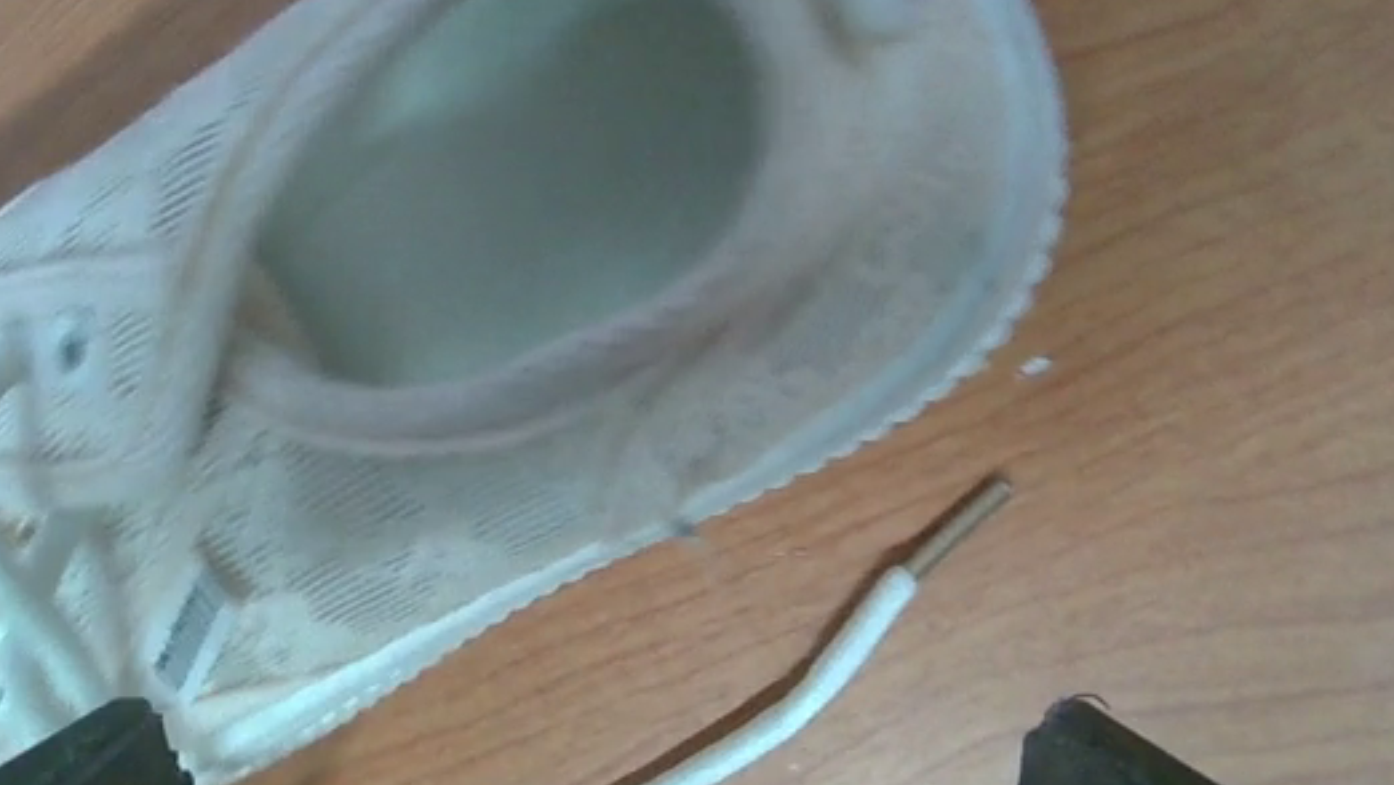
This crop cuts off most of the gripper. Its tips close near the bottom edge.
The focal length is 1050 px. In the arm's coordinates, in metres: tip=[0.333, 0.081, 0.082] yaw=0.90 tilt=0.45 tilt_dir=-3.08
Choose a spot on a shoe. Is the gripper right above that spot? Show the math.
Shoe: pixel (644, 180)
Going straight down, the gripper lands at: (742, 550)
Error right in the picture ≈ -0.016 m
Error up in the picture ≈ 0.057 m
Picture right, in the arm's axes = (cos(yaw), sin(yaw)) = (cos(0.90), sin(0.90)) = (0.622, 0.783)
Picture up, in the arm's axes = (-sin(yaw), cos(yaw)) = (-0.783, 0.622)
Move = error right × picture right + error up × picture up = -0.016 × (0.622, 0.783) + 0.057 × (-0.783, 0.622) = (-0.055, 0.023) m
Target = tip + move = (0.333, 0.081) + (-0.055, 0.023) = (0.278, 0.104) m
Length of the move = √((-0.055)² + 0.023²) = 0.060 m
Lined up (within 0.02 m)? 0.060 ≥ 0.02, so no
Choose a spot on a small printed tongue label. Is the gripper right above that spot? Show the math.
Small printed tongue label: pixel (193, 642)
Going straight down, the gripper lands at: (742, 550)
Error right in the picture ≈ -0.062 m
Error up in the picture ≈ -0.004 m
Picture right, in the arm's axes = (cos(yaw), sin(yaw)) = (cos(0.90), sin(0.90)) = (0.622, 0.783)
Picture up, in the arm's axes = (-sin(yaw), cos(yaw)) = (-0.783, 0.622)
Move = error right × picture right + error up × picture up = -0.062 × (0.622, 0.783) + (-0.004) × (-0.783, 0.622) = (-0.035, -0.051) m
Target = tip + move = (0.333, 0.081) + (-0.035, -0.051) = (0.298, 0.030) m
Length of the move = √((-0.035)² + (-0.051)²) = 0.062 m
Lined up (within 0.02 m)? 0.062 ≥ 0.02, so no
